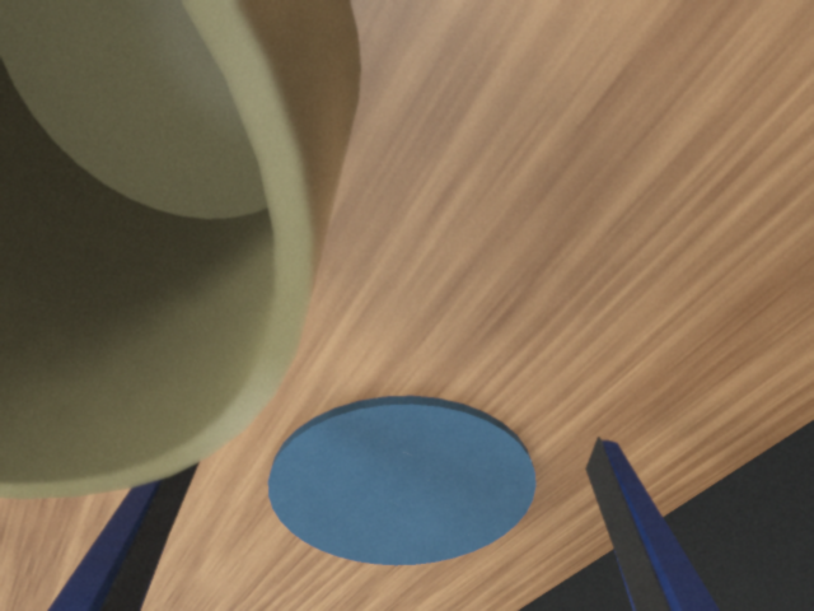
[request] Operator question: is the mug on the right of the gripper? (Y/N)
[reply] N.
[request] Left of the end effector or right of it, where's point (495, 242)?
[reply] Right.
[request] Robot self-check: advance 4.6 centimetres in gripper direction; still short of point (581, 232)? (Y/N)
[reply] N.
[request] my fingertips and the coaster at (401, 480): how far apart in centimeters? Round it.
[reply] 6 centimetres.
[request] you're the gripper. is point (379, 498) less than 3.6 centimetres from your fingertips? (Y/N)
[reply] N.
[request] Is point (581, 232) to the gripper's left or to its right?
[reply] Right.
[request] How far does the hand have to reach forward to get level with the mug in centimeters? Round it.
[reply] 2 centimetres.
